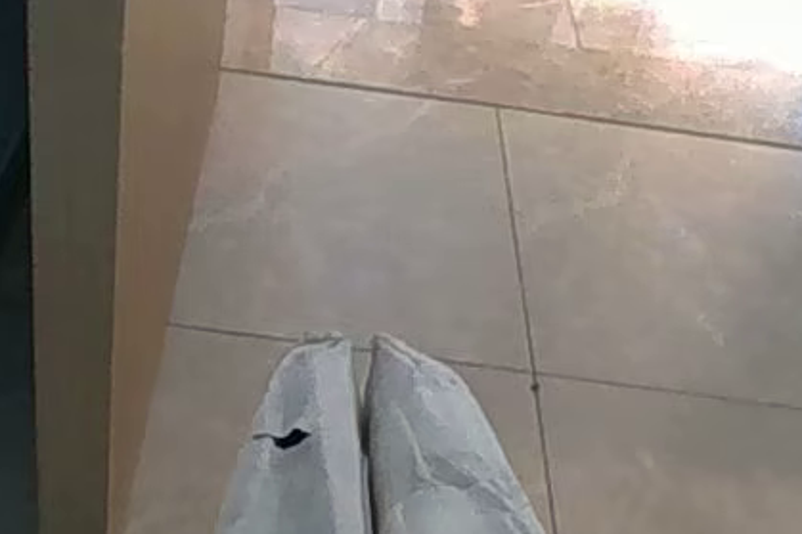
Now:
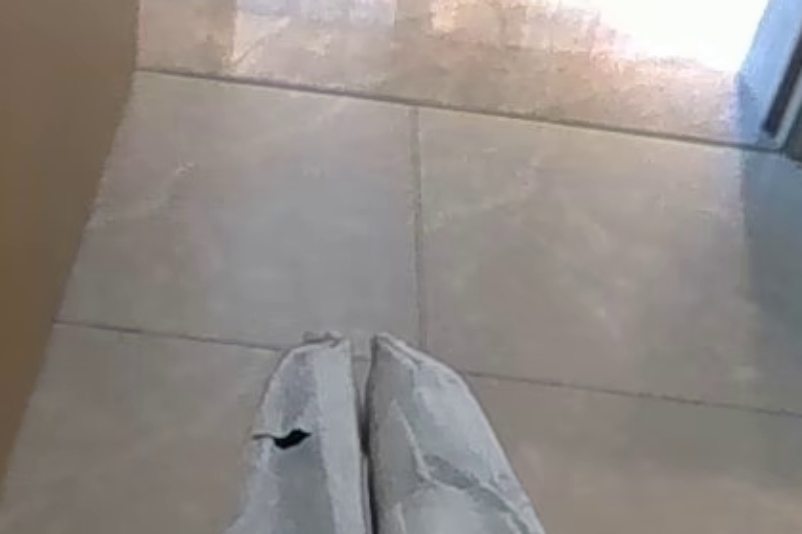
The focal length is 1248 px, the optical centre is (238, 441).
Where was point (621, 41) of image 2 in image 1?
[695, 44]
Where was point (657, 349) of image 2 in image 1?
[760, 355]
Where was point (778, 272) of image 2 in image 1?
out of view
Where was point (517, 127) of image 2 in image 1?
[601, 131]
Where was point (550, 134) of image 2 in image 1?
[634, 138]
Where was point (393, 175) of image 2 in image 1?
[483, 179]
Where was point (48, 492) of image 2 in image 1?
[177, 498]
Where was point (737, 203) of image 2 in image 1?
out of view
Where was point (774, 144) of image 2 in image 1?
out of view
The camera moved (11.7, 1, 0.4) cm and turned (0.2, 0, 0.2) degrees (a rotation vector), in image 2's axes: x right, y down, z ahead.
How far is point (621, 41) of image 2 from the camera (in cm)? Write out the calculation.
Match in image 1: (695, 44)
Lens distortion: small
Corrected for the turn = (695, 44) rotated by (-0.2, 0, -0.2) degrees = (693, 47)
Disparity in x = 693 - 621 = 72 px
Pixels from centre = 693 - 238 = 455 px
Depth = (focal length · move right - pixels from centre · move ahead) / disparity = (1248 · 11.7 - 455 · 0.4) / 72 = (14601.6 - 182) / 72 = 14419.6 / 72 = 200.3 cm
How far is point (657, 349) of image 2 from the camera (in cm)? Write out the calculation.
Match in image 1: (760, 355)
Lens distortion: small
Corrected for the turn = (760, 355) rotated by (-0.2, 0, -0.2) degrees = (760, 358)
Disparity in x = 760 - 657 = 103 px
Pixels from centre = 760 - 238 = 522 px
Depth = (focal length · move right - pixels from centre · move ahead) / disparity = (1248 · 11.7 - 522 · 0.4) / 103 = (14601.6 - 208.8) / 103 = 14392.8 / 103 = 139.7 cm
